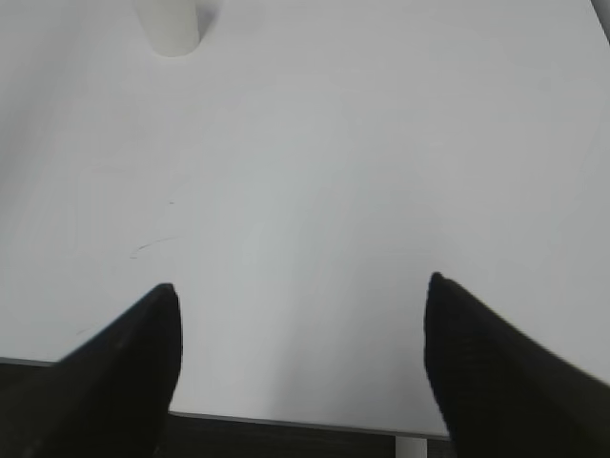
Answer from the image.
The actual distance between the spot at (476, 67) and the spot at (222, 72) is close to twenty-seven centimetres.
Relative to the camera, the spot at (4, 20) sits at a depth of fifty-five centimetres.
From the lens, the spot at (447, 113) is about forty-six centimetres away.
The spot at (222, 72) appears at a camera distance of fifty centimetres.
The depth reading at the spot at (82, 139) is forty-four centimetres.
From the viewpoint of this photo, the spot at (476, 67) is fifty centimetres away.
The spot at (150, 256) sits thirty-seven centimetres from the camera.
